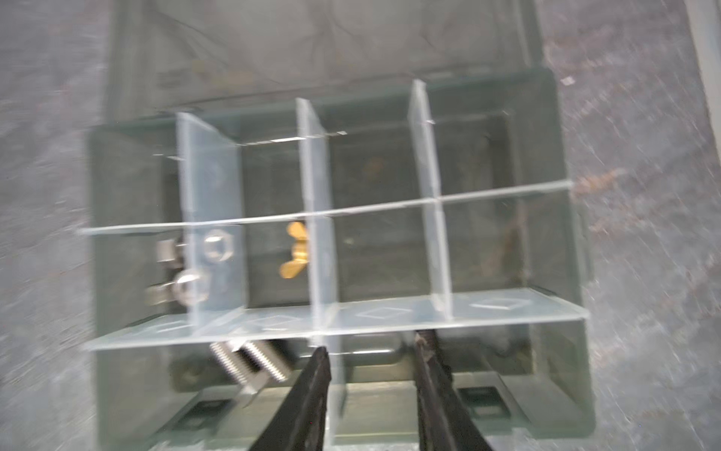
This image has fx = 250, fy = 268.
For the fingertips to be even with the brass wing nut near (295, 250), the arm must advance 0.096 metres.
Relative to the gripper, the brass wing nut near (295, 250) is on the left.
